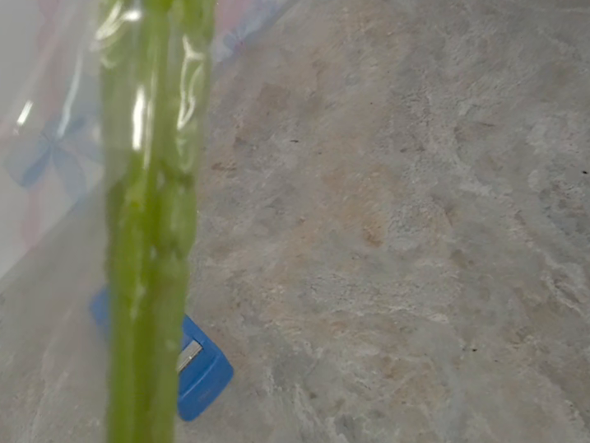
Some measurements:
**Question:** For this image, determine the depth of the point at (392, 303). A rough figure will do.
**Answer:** 44 cm.

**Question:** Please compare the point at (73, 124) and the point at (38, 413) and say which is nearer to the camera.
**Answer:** The point at (38, 413).

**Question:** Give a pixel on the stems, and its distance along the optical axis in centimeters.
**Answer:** (149, 378), 7 cm

